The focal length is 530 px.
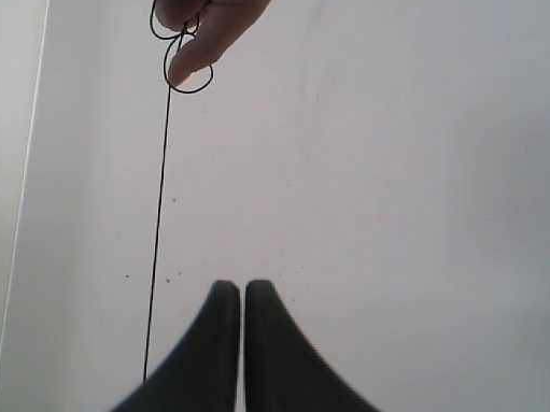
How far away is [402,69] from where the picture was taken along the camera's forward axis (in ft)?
2.390

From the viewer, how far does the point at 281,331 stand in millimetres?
93

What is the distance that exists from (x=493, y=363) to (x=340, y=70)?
1.401ft

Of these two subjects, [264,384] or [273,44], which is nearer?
[264,384]

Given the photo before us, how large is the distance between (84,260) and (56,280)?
0.079 m

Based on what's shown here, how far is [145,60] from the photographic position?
95.7cm

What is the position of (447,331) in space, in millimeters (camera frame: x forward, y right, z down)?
(649, 202, 147)

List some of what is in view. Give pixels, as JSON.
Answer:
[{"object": "string", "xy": [157, 230]}]

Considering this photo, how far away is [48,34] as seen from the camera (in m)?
1.087

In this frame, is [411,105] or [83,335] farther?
[83,335]

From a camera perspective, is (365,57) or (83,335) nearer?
(365,57)

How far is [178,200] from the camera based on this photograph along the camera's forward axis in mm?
879

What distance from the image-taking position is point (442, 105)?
69.4cm

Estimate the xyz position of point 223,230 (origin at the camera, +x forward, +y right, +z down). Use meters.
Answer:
(0.826, -0.081, 0.038)

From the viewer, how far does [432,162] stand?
27.06 inches

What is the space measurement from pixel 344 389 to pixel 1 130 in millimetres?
1121

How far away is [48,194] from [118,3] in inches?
15.71

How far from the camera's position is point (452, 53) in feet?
2.298
